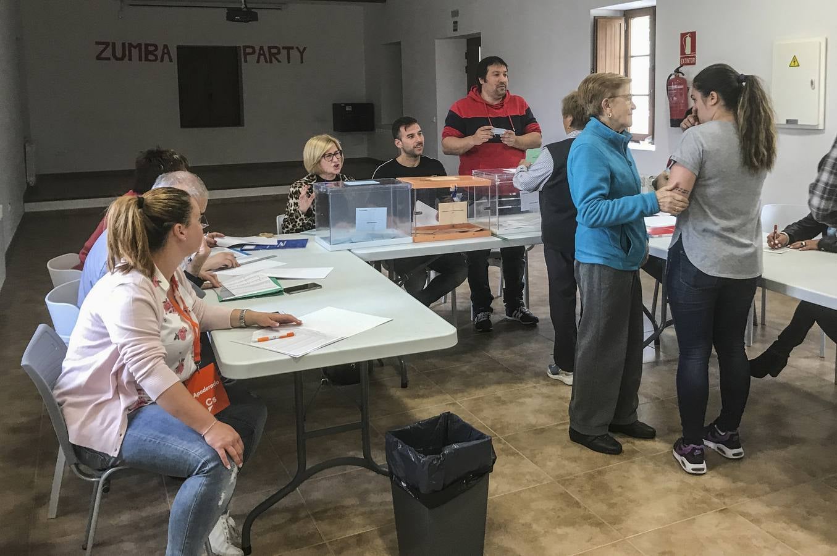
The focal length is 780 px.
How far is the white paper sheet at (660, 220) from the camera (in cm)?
398.6
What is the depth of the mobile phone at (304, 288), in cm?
294.7
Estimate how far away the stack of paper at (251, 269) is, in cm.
329.9
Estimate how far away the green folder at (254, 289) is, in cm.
286.9
